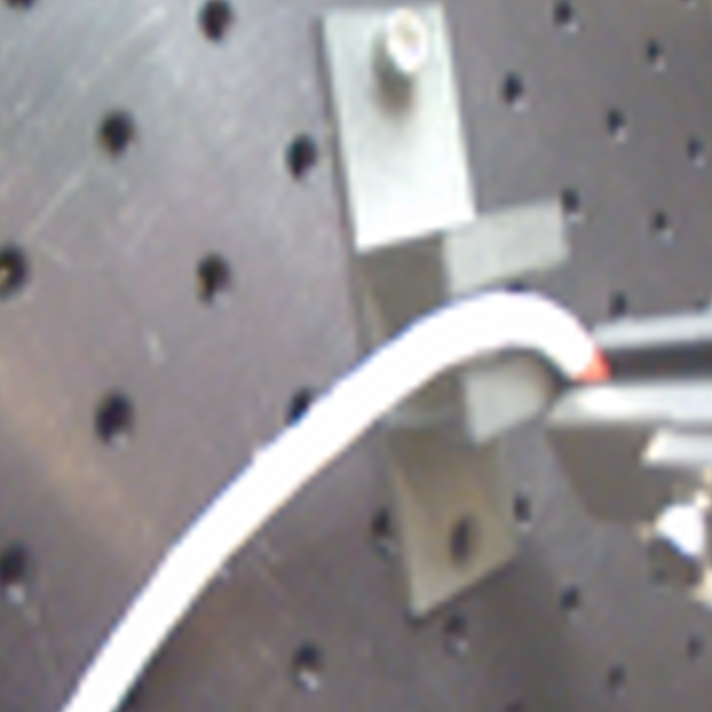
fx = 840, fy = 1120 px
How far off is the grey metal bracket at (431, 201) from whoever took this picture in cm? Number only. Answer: 15.9
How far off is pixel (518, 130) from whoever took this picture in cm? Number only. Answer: 17.6
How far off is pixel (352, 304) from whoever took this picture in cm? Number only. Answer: 15.3
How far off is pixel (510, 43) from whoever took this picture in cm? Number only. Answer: 17.6
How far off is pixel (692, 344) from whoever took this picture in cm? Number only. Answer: 11.8
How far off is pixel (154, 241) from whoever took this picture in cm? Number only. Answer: 13.3
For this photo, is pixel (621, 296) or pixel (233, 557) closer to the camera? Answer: pixel (233, 557)
